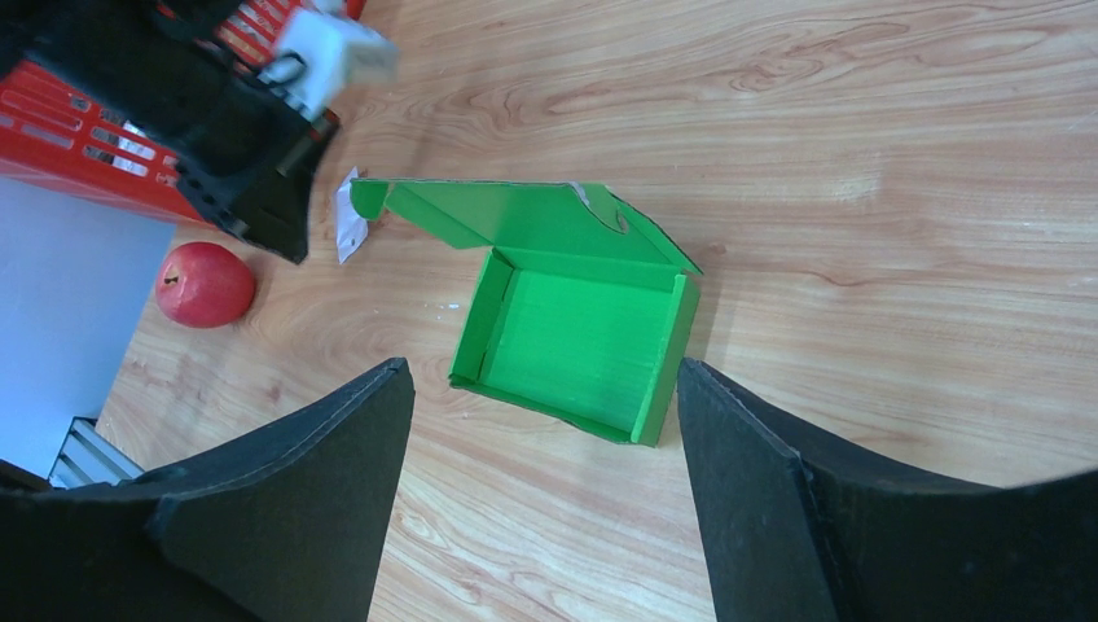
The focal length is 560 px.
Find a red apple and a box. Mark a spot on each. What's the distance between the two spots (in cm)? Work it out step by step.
Red apple: at (203, 279), depth ≈ 48.1 cm
Box: at (584, 297), depth ≈ 31.4 cm
Offset across the image ≈ 32.0 cm
Depth offset = 48.1 − 31.4 = 16.7 cm
Straight-line distance = √(offset across the image² + depth offset²) = √(32.0² + 16.7²) = 36.1 cm
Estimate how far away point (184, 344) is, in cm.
58.1
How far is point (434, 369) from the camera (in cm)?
36.5
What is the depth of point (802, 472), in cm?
7.6
